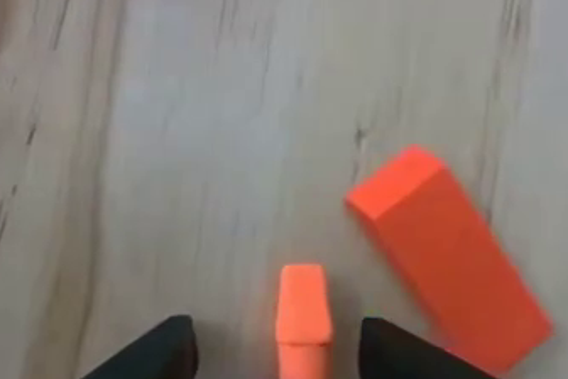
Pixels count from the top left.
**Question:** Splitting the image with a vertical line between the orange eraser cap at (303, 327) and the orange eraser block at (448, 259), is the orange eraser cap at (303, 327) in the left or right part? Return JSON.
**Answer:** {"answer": "left"}

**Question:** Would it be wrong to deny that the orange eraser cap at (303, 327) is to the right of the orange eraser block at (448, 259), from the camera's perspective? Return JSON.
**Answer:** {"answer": "no"}

